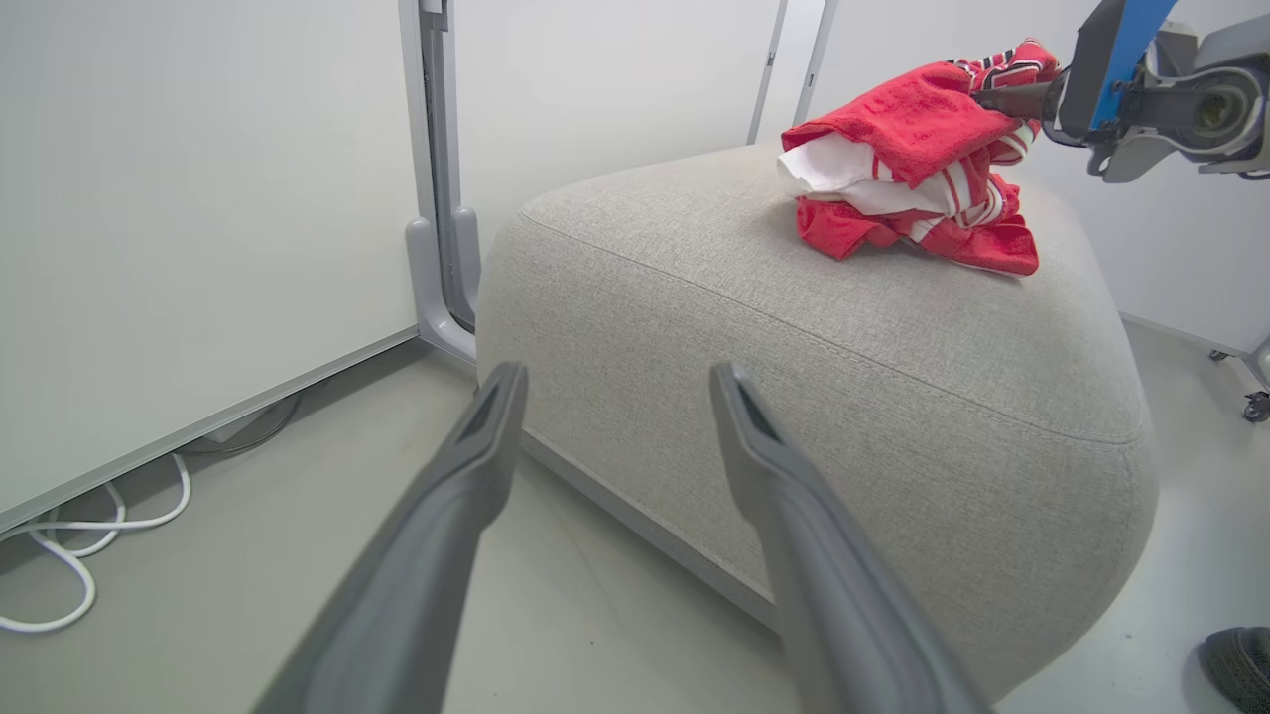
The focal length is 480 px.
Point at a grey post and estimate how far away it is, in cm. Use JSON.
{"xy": [442, 198], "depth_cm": 71.0}
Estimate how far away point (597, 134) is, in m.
0.907
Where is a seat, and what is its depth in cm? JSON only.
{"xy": [794, 327], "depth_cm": 32.6}
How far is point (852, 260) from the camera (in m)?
0.367
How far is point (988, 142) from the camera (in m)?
0.314
